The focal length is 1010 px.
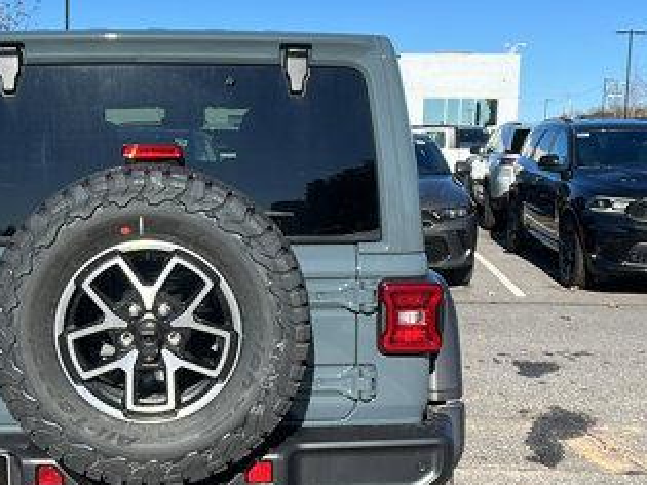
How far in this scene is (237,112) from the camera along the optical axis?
3139 mm

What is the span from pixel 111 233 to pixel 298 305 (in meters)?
0.55

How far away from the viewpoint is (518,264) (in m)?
12.6

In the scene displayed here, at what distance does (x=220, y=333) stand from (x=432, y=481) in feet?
2.76

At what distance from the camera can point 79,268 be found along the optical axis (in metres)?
2.71

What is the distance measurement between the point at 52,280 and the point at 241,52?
95 centimetres

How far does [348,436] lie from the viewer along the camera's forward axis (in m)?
3.08

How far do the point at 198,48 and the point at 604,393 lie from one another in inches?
169

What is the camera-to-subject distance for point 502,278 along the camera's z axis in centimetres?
1136

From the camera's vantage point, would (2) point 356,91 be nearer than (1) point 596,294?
Yes

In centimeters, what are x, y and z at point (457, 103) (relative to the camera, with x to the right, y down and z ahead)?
(540, -565, 4224)

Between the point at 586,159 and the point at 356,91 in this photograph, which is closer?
the point at 356,91

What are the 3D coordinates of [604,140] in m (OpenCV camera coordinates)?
(3.02, -1.09, 11.31)

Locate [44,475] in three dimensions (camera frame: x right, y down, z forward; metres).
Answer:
(-0.82, 0.69, 2.88)

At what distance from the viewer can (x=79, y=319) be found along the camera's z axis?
2.82 meters

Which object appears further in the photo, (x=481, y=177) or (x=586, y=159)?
(x=481, y=177)

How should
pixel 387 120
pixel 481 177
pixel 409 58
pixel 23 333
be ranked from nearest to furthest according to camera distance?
pixel 23 333, pixel 387 120, pixel 481 177, pixel 409 58

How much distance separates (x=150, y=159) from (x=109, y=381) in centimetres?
67

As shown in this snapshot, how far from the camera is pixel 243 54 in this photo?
124 inches

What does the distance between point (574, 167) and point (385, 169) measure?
8.29 metres

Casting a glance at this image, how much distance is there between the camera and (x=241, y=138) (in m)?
3.14

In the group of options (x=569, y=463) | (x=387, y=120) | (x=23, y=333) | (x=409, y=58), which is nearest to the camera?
(x=23, y=333)

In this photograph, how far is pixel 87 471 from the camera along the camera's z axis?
2736mm
